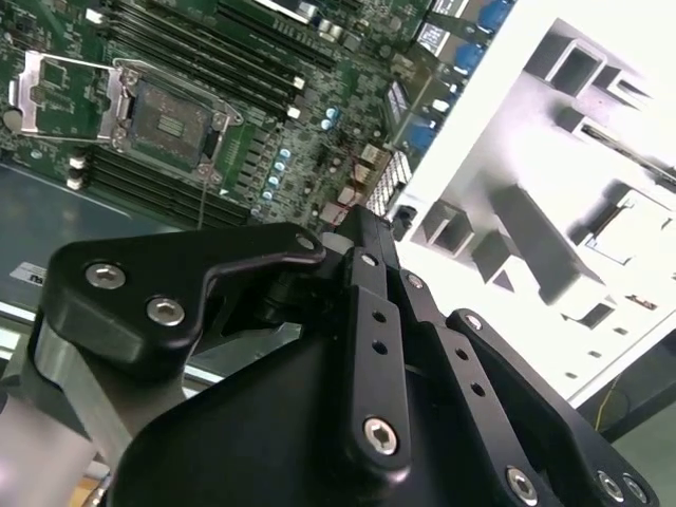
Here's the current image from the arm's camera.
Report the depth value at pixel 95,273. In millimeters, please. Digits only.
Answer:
71
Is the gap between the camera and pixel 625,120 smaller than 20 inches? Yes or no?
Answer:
Yes.
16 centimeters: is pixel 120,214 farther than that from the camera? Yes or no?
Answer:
Yes.
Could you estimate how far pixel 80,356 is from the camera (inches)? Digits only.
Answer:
2.7
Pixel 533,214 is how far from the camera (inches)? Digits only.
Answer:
12.9
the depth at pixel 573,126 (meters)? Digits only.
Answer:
0.316
